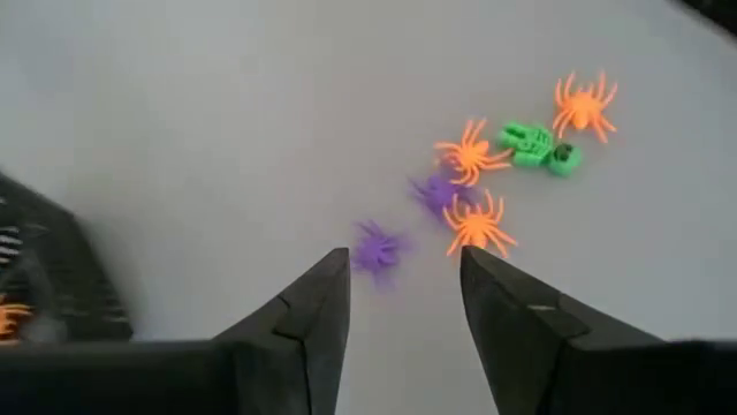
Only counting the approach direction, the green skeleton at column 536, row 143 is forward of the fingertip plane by 66 mm.
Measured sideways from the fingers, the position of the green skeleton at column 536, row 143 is 62 mm to the right.
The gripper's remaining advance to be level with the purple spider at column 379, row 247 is 58 mm.
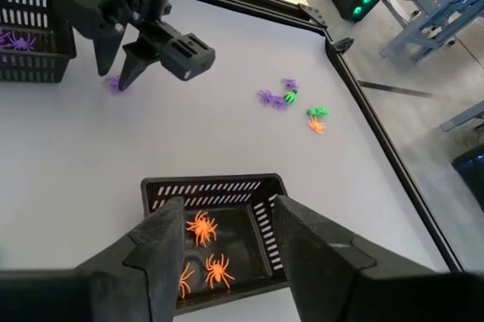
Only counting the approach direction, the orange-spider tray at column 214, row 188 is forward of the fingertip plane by 174 mm.
